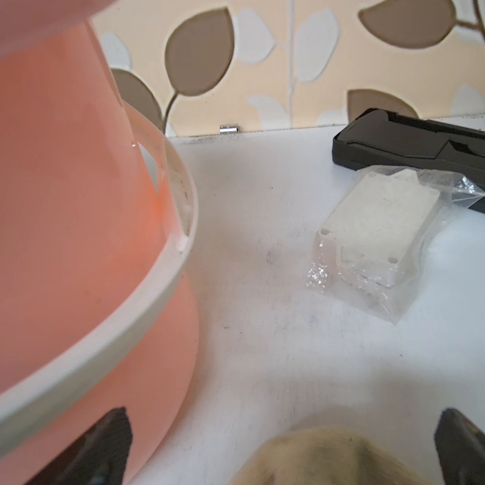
**Question:** sideways move needed to align with the pale beige cloth at pixel (319, 479) (meters)?
**Answer:** Right 0.016 metres

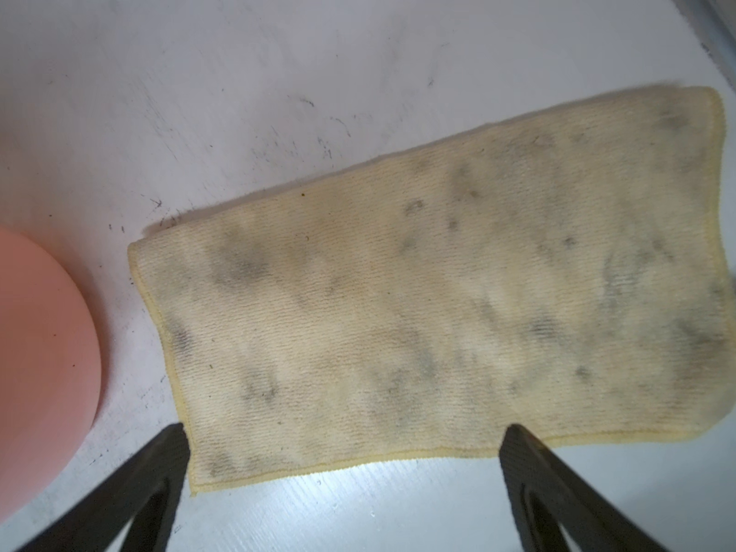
**Question:** sideways move needed to align with the soft pale yellowish-beige cloth at pixel (488, 280) (meters)?
**Answer:** Right 0.078 metres

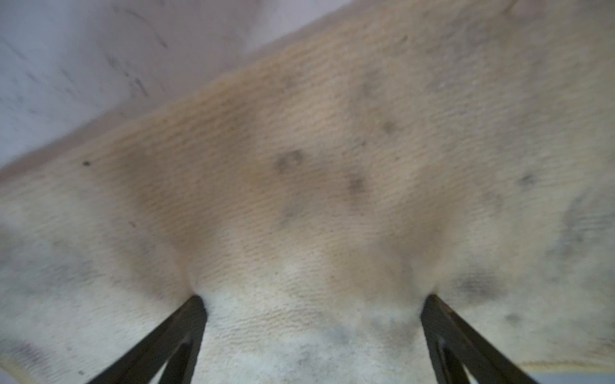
**Question:** sideways move needed to align with the soft pale yellowish-beige cloth at pixel (396, 164) (meters)?
**Answer:** Right 0.029 metres

